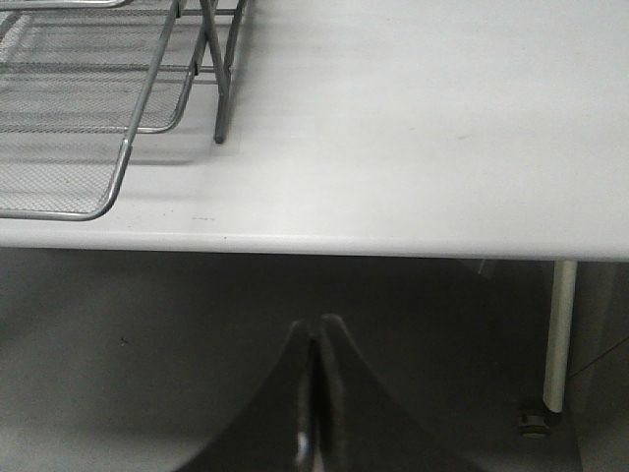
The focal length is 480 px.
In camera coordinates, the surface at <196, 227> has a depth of 44.1 centimeters.
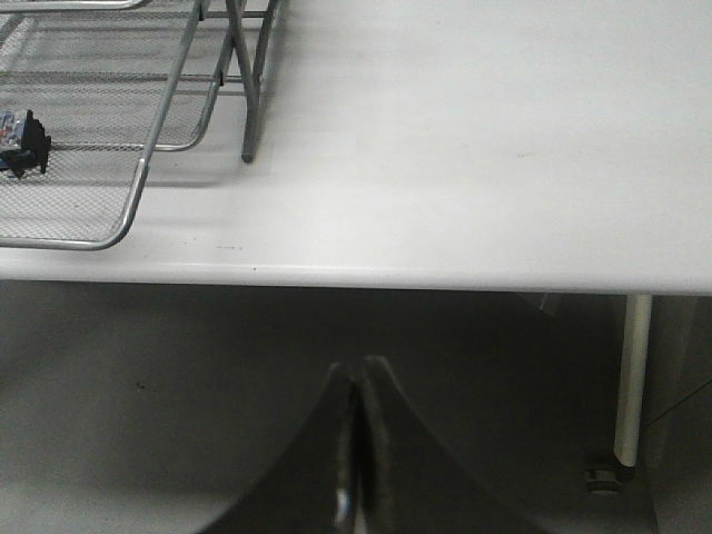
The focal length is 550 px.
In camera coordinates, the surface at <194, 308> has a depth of 114.6 centimeters.
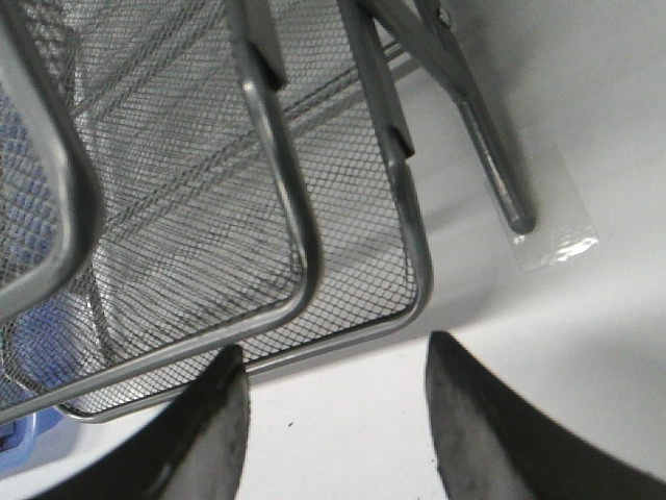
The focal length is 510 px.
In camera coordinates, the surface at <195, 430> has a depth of 7.9 centimeters.
